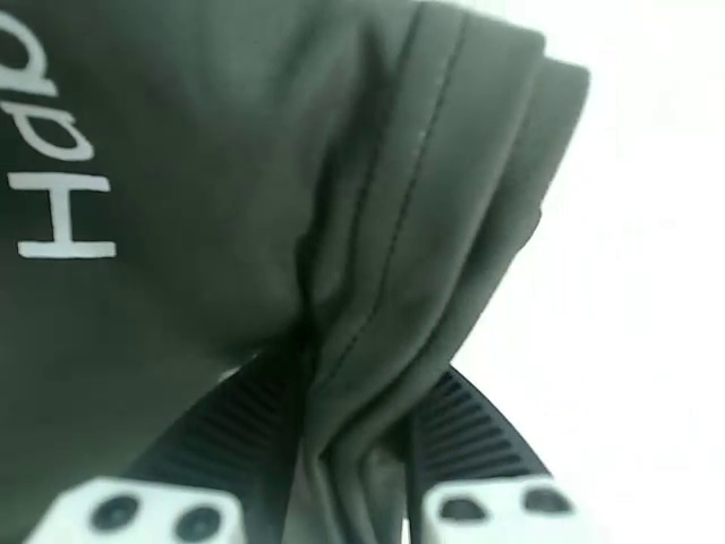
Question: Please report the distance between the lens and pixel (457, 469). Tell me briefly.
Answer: Looks like 8.5cm.

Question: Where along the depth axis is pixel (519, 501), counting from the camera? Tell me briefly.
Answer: Depth: 7.5cm.

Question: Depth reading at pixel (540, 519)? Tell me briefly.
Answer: It's 7.2cm away.

